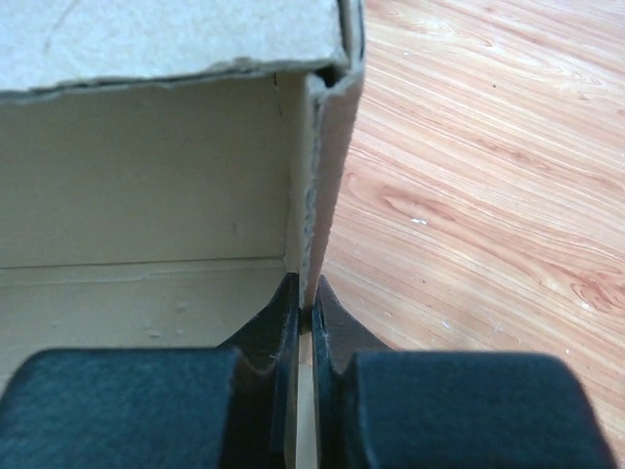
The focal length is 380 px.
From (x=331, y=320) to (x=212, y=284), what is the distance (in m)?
0.134

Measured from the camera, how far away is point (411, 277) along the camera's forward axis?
224 millimetres

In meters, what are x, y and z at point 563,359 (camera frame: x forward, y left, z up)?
(0.207, -0.140, -0.070)

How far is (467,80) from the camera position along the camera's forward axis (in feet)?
1.010

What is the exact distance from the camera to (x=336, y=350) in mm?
77

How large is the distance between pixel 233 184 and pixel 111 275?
112 mm

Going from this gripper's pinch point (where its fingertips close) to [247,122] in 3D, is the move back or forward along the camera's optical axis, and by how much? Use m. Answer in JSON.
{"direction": "back", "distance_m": 0.020}

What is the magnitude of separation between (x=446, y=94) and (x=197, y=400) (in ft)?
1.039

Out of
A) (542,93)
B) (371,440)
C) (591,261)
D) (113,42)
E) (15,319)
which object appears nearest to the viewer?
(371,440)

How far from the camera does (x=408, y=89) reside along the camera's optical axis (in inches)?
11.72

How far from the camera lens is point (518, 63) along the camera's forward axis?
32.3 cm

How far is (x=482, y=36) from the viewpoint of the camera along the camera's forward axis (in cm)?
33.7

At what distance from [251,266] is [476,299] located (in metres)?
0.132

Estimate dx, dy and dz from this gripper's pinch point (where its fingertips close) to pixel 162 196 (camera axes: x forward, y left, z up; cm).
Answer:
(1.7, 5.8, 3.5)

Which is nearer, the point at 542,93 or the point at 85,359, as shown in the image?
the point at 85,359

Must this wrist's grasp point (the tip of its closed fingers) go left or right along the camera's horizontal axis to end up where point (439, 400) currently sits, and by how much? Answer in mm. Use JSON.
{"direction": "right", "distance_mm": 17}

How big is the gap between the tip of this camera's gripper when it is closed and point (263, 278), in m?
0.071

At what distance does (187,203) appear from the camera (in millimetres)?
172

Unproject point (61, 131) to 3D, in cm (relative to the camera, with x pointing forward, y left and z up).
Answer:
(13.1, 8.7, 3.5)

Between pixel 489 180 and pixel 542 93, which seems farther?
pixel 542 93

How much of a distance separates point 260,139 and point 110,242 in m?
0.116

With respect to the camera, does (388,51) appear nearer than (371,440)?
No

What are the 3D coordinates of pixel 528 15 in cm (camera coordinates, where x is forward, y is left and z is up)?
(35.7, -20.8, 20.6)

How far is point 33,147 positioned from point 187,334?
0.115 m

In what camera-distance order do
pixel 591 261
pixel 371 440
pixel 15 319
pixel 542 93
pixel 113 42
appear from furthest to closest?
1. pixel 542 93
2. pixel 591 261
3. pixel 15 319
4. pixel 113 42
5. pixel 371 440

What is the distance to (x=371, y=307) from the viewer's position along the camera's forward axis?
0.214 m

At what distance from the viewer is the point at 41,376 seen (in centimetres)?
3.2
